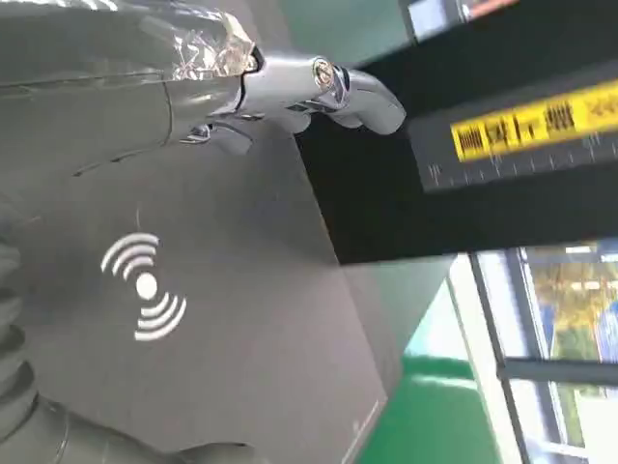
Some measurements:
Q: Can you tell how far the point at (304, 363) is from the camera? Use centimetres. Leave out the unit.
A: 32.5
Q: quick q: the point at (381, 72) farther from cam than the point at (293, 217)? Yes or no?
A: No
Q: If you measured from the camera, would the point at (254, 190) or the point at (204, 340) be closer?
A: point at (204, 340)
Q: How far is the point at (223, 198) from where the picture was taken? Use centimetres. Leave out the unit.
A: 28.2
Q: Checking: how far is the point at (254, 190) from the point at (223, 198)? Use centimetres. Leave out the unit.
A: 3.1
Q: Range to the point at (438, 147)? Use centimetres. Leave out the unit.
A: 28.9
